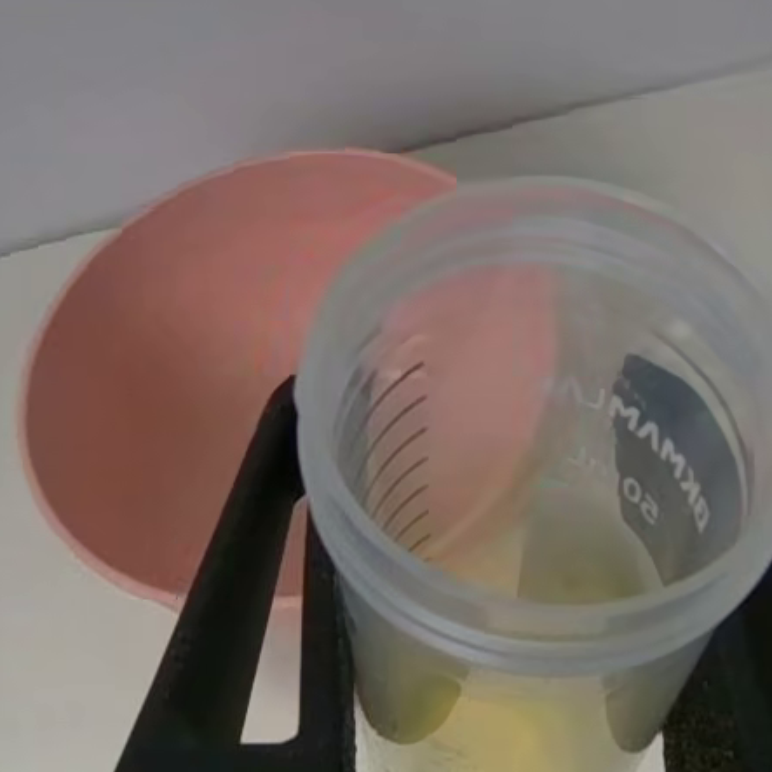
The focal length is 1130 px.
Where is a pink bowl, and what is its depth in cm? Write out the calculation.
Pixel: (164, 352)
Endpoints: (63, 535), (314, 152)
Apparent size = √((314 − 63)² + (535 − 152)²) = 458 px
Physical size ≈ 13.7 cm
Depth = focal length × physical size / apparent size = 1130 × 13.7 / 458 = 33.8 cm
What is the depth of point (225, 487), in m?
0.369
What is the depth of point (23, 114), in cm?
39.6
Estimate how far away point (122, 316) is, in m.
0.350
